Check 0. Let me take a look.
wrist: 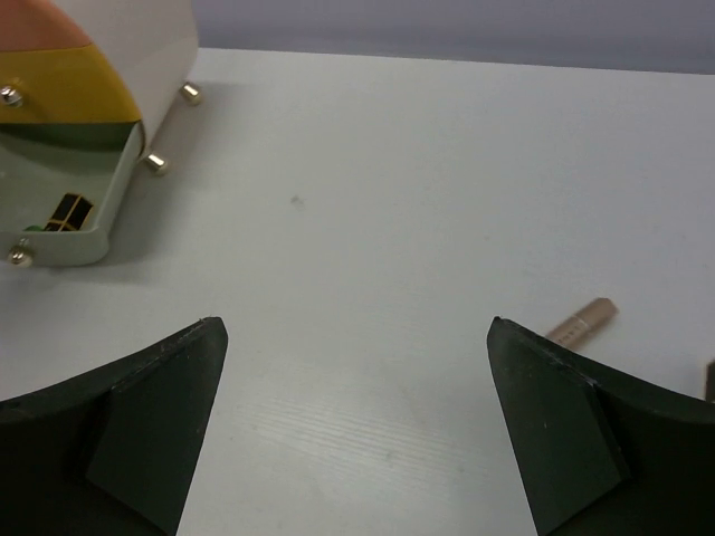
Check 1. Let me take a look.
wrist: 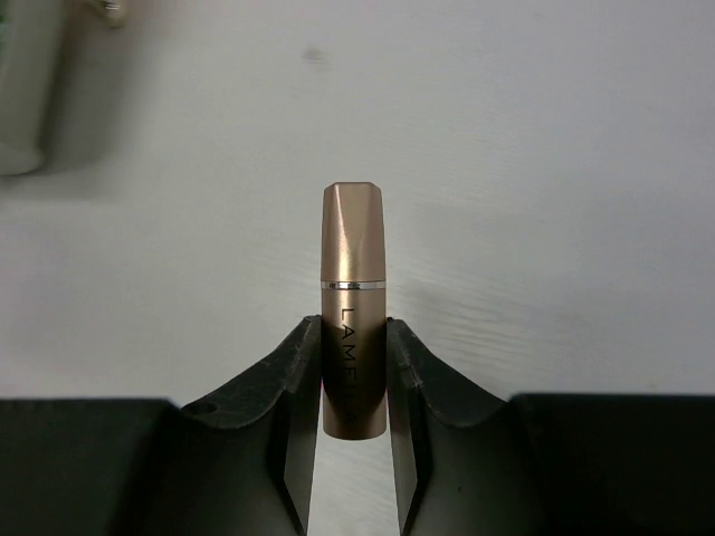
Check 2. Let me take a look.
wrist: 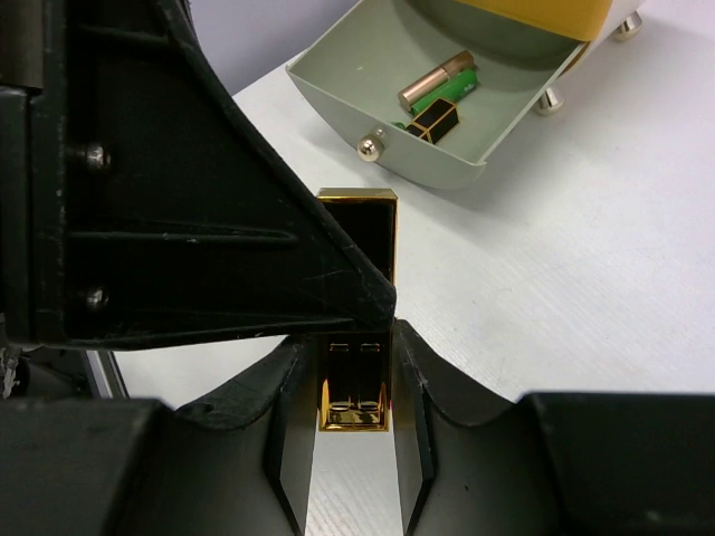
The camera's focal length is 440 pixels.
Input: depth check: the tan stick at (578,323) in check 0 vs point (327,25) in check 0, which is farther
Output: point (327,25) in check 0
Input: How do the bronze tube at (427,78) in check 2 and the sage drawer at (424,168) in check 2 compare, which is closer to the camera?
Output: sage drawer
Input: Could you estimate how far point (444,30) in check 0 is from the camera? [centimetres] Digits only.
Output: 57.1
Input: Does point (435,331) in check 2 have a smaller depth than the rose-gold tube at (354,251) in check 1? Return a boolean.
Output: false
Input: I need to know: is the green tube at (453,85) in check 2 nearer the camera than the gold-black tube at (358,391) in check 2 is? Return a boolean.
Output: false
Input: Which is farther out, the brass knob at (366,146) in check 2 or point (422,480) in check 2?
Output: brass knob at (366,146) in check 2
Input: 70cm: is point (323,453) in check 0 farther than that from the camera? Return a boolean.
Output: false
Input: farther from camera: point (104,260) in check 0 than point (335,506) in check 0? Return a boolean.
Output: true
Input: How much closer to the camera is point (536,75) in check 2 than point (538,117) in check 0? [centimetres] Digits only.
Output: 9.6
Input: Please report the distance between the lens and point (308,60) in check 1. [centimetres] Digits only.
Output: 30.8
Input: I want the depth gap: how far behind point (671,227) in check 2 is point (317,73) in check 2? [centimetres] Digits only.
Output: 9.3
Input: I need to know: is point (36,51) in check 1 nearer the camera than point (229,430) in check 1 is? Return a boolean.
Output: false
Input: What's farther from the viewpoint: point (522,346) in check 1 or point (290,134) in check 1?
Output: point (290,134) in check 1
